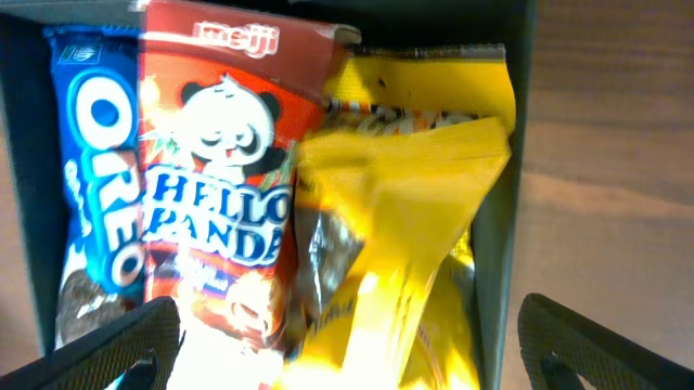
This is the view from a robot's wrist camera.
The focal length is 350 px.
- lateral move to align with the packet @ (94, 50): left: 0.094 m
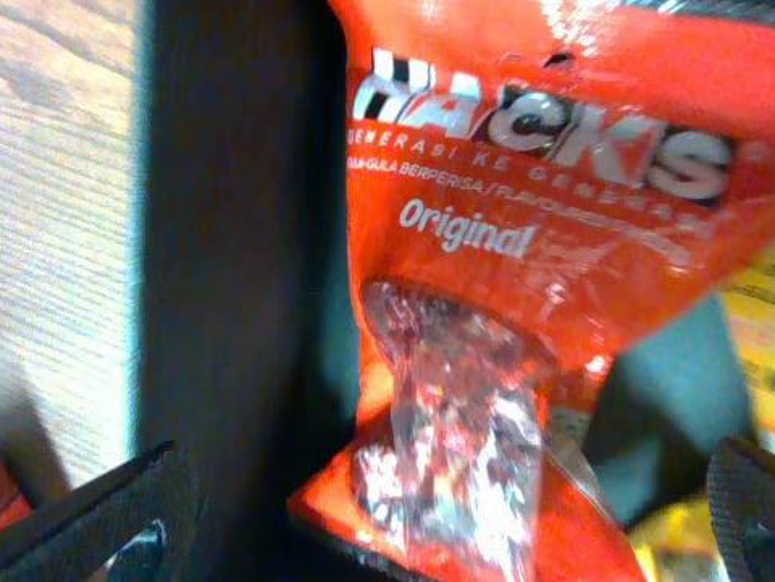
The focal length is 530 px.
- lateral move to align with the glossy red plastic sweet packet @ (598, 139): right: 0.040 m
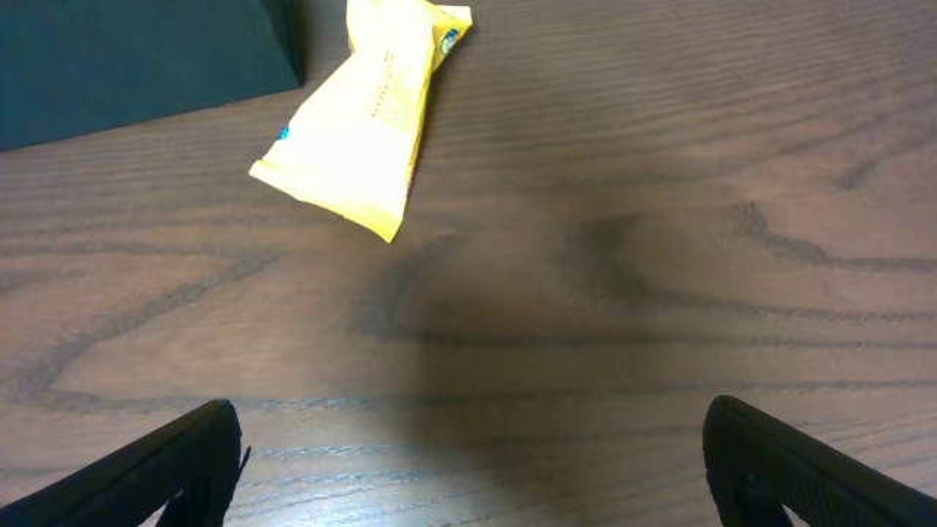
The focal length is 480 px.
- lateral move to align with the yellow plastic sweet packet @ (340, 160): left: 0.054 m
